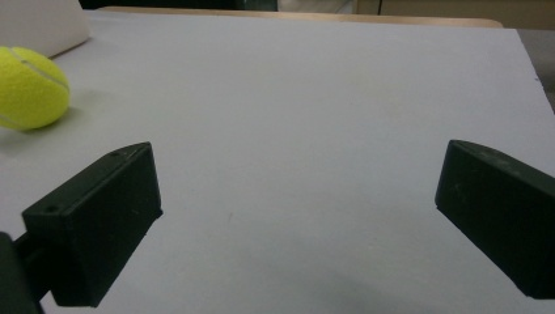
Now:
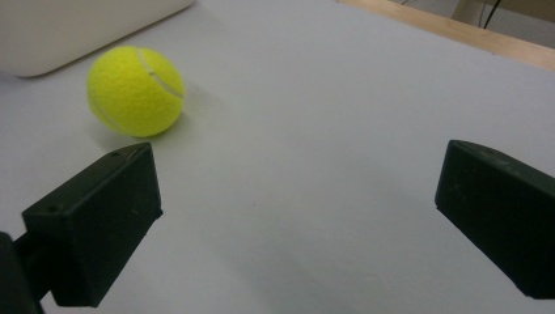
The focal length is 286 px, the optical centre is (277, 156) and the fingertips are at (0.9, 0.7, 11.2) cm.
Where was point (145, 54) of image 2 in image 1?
[18, 49]
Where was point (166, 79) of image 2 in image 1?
[42, 66]
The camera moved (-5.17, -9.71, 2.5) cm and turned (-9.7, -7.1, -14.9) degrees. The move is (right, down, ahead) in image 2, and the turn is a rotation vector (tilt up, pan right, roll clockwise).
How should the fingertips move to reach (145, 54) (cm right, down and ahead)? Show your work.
In image 1: (18, 49)
Lens distortion: small
Corrected for the turn = (18, 49) rotated by (9.7, 7.1, 14.9) degrees = (96, -58)
Disparity in y = -58 - 54 = -112 px
Pixels from centre = -58 - 156 = -214 px
Depth = (focal length * move down - pixels from centre * move ahead) / disparity = (286 * (-9.71) - (-214) * 2.5) / (-112) = (-2777.06 - (-535)) / (-112) = -2242.06 / (-112) = 20.0 cm
Right of the camera = (x - centre x) * depth / focal length = (145 - 277) * 20.0 / 286 = -9.2 cm
Down from the camera = (y - centre y) * depth / focal length = (54 - 156) * 20.0 / 286 = -7.1 cm
From the fingertips = (right, down, depth) - fingertips = (-9.2, -7.1, 20.0) - (0.9, 0.7, 11.2) = (-10.1, -7.8, 8.8) cm
Would the fingertips close on that exact spot? no
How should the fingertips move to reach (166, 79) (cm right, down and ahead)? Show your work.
In image 1: (42, 66)
Lens distortion: small
Corrected for the turn = (42, 66) rotated by (9.7, 7.1, 14.9) degrees = (115, -35)
Disparity in y = -35 - 79 = -114 px
Pixels from centre = -35 - 156 = -191 px
Depth = (focal length * move down - pixels from centre * move ahead) / disparity = (286 * (-9.71) - (-191) * 2.5) / (-114) = (-2777.06 - (-477.5)) / (-114) = -2299.56 / (-114) = 20.2 cm
Right of the camera = (x - centre x) * depth / focal length = (166 - 277) * 20.2 / 286 = -7.8 cm
Down from the camera = (y - centre y) * depth / focal length = (79 - 156) * 20.2 / 286 = -5.4 cm
From the fingertips = (right, down, depth) - fingertips = (-7.8, -5.4, 20.2) - (0.9, 0.7, 11.2) = (-8.7, -6.1, 9.0) cm
Would the fingertips close on that exact spot? no
